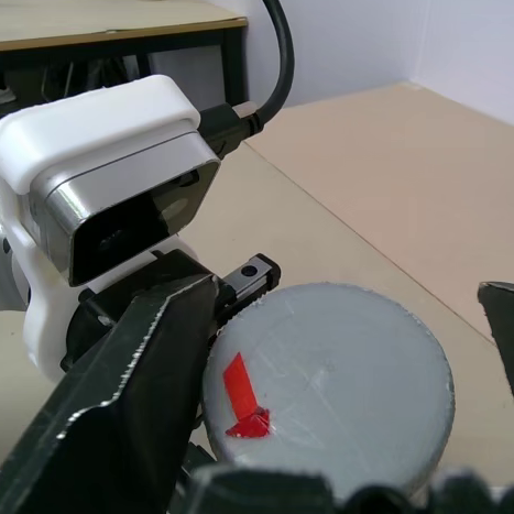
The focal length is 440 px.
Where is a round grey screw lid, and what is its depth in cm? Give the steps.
Pixel: (350, 376)
Endpoints: (212, 348), (450, 426)
Size in the image = √((450 - 212)² + (426 - 348)²) = 250 px
Actual size ≈ 4.9 cm
Depth = focal length × actual size / size in the image = 440 × 4.9 / 250 = 8.6 cm
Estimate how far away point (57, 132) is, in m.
0.10
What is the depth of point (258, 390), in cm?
7.7
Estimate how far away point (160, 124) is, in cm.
10.6
